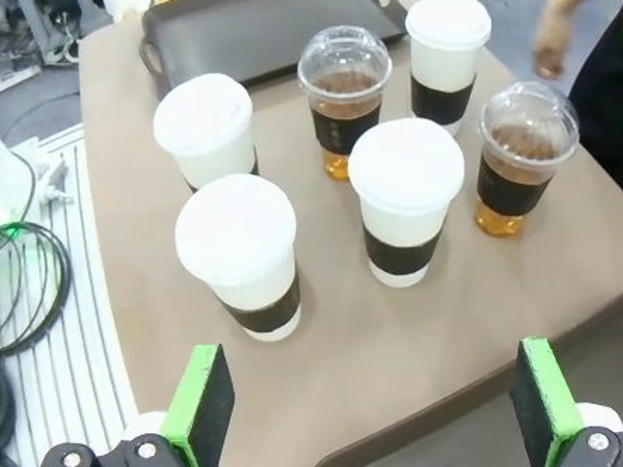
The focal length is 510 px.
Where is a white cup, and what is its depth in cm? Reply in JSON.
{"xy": [406, 199], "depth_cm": 36.8}
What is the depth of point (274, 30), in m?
0.754
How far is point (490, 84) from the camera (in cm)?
68.7
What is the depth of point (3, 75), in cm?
205.9
